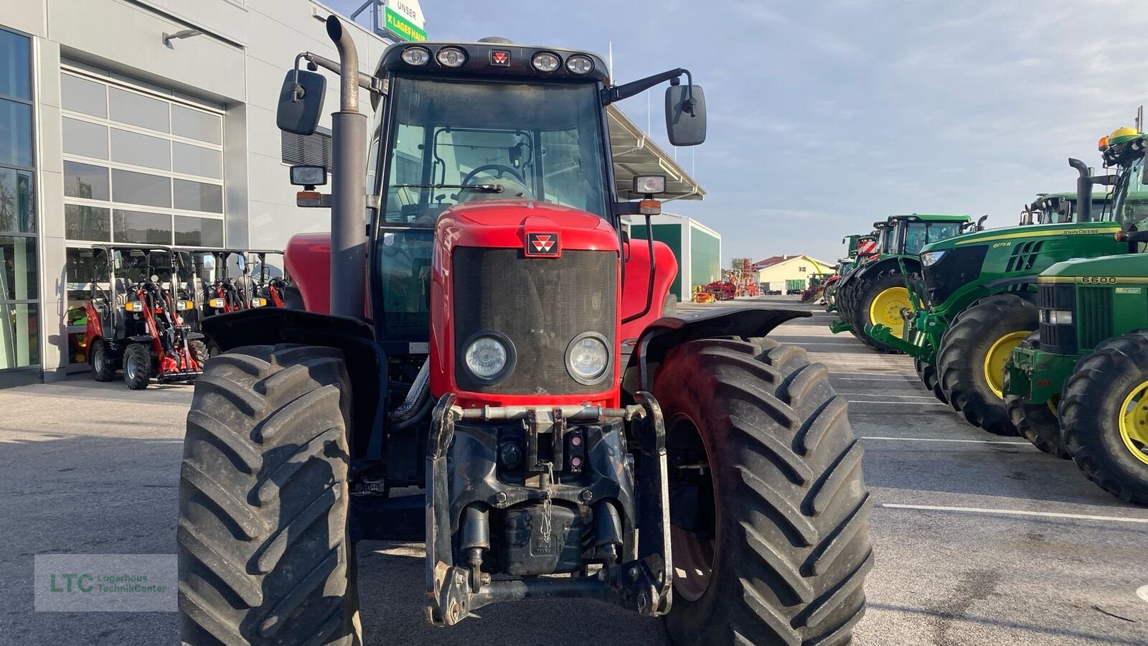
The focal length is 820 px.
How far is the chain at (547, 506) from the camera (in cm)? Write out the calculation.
Opposite edges: (549, 462), (546, 548)
Physical span ≈ 27.6 cm
Apparent span = √((549 - 546)² + (548 - 462)²) = 86 px
Depth = focal length · physical span / apparent span = 820 · 27.6 / 86 = 263.2 cm
